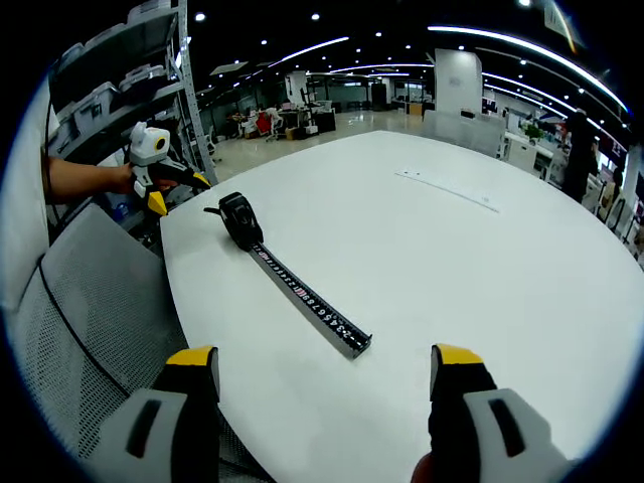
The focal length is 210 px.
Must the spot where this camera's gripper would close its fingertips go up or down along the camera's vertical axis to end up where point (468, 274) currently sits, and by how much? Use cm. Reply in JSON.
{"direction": "up", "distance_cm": 2.5}

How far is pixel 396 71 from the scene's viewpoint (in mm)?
4555

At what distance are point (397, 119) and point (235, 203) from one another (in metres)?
5.82

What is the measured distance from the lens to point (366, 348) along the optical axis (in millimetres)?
198

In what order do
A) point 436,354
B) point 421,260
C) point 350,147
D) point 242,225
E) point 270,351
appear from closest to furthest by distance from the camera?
point 436,354 → point 270,351 → point 421,260 → point 242,225 → point 350,147

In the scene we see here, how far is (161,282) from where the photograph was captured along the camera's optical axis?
30.3 centimetres

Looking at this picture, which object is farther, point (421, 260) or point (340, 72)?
point (340, 72)

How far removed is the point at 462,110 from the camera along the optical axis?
146.05 inches

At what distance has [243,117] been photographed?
476.8 centimetres

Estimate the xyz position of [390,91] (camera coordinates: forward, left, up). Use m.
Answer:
(5.071, -2.049, 4.930)

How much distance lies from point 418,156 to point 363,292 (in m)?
0.61

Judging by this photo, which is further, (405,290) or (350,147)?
(350,147)

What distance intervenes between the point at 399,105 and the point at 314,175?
661.8cm

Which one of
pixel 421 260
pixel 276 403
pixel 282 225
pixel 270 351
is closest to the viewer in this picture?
pixel 276 403

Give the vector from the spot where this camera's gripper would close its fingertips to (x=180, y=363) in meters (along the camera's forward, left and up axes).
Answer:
(-0.049, 0.076, 0.004)

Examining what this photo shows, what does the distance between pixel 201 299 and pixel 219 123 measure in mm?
6604

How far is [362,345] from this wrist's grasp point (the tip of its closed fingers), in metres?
0.08

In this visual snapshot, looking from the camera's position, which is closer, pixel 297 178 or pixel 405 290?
pixel 405 290

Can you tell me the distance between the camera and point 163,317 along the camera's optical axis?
0.795 feet

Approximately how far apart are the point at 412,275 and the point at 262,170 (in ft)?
1.97

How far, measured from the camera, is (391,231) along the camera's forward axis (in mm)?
341

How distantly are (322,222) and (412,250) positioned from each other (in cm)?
16.4

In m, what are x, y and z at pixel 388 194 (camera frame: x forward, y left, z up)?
(0.439, -0.138, 0.118)

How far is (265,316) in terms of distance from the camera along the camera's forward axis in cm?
24.1

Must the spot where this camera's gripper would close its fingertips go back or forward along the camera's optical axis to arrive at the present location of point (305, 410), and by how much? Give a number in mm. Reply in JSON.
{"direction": "forward", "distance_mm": 30}

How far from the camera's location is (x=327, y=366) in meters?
0.19

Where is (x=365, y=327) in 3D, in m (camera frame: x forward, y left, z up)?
(0.219, -0.044, -0.087)
